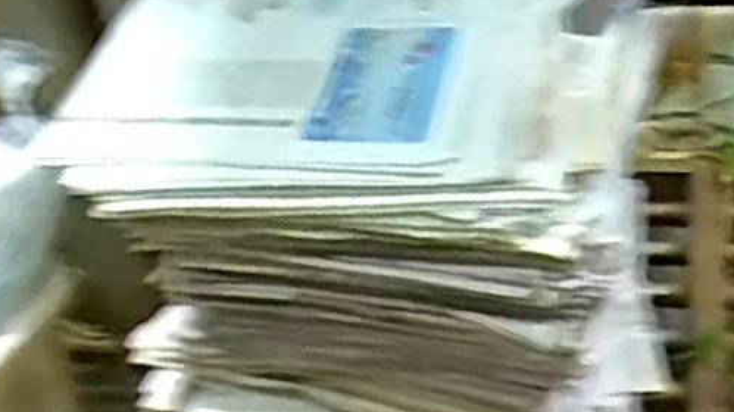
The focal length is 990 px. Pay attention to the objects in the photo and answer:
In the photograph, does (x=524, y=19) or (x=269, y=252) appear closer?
(x=269, y=252)

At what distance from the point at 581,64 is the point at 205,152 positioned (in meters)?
0.25

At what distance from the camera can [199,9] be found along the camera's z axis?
73.9cm

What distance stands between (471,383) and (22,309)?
0.53 m

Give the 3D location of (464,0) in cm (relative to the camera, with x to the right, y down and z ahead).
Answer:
(7.0, -14.7, 70.6)

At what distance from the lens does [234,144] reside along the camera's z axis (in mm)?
617

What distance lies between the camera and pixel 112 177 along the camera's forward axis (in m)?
0.62

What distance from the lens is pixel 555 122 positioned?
0.58 metres

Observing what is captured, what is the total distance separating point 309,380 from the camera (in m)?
0.71

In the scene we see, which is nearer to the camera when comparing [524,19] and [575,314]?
[575,314]

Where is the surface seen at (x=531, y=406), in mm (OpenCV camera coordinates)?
(109, 132, 654)

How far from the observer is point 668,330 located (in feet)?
2.67

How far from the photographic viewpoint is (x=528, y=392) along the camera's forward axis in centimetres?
65.0

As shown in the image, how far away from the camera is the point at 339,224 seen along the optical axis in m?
0.58

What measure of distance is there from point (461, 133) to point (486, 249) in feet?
0.24

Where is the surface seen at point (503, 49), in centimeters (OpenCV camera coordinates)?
(9.3, -10.6, 66.8)

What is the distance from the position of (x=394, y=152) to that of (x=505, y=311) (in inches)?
4.46

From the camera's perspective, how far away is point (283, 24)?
2.378ft

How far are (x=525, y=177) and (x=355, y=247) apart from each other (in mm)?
108

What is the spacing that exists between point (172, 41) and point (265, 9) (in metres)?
0.07

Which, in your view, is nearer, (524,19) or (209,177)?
(209,177)
